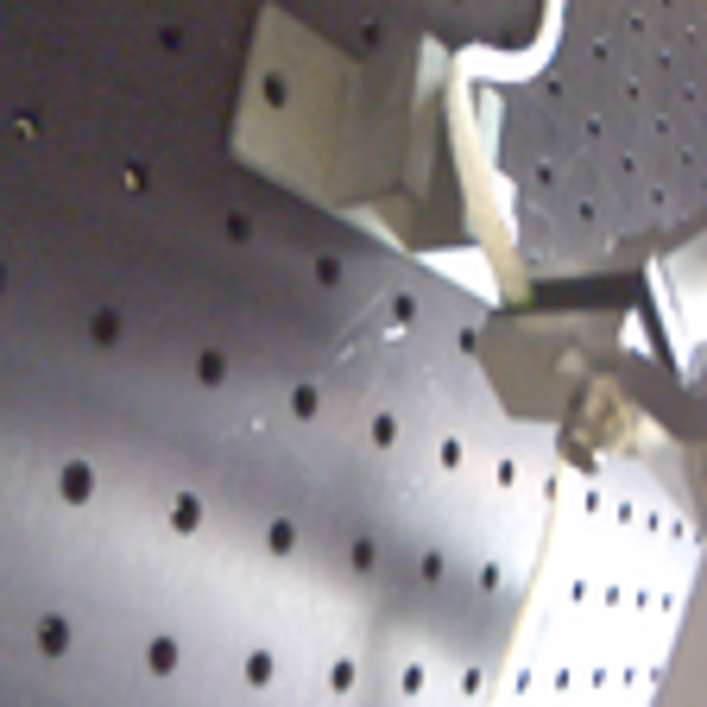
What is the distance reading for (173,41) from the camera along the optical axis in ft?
0.456

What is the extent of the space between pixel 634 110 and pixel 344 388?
159 millimetres

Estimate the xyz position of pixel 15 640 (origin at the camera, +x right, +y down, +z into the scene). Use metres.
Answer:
(-0.068, 0.044, 0.118)

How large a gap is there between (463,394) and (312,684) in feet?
0.241

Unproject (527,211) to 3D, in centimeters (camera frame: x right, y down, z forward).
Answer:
(5.5, -3.4, 20.2)

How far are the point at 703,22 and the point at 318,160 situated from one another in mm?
240

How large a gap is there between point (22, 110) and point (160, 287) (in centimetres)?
4.0

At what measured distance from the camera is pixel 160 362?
0.136 meters

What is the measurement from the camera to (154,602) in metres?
0.135

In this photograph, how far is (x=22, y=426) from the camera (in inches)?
4.68

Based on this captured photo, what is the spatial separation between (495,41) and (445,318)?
2.71 inches

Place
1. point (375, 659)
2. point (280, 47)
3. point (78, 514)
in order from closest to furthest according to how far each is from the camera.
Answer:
point (78, 514) < point (280, 47) < point (375, 659)

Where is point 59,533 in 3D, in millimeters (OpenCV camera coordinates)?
(-59, 27, 123)

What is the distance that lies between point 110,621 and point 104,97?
0.269ft

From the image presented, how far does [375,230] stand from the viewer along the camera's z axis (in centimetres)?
16.4

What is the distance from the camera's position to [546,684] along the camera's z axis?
8.45 inches

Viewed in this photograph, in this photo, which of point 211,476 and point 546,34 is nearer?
point 211,476

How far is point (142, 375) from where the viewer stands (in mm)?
133

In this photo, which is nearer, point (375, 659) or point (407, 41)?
point (407, 41)

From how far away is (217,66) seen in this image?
0.464 feet

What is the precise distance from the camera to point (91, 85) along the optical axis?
0.125 m

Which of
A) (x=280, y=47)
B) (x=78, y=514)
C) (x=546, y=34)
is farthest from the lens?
(x=546, y=34)
